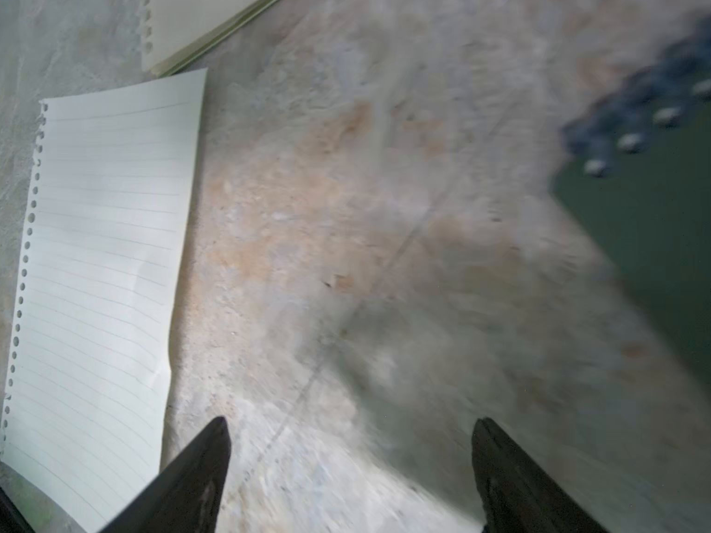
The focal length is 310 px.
After spinning the image half a turn, is the beige notebook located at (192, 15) on the left-hand side?
No
To keep a napkin apart from the beige notebook, which side of the photo, left or right, should it be placed on?
Right
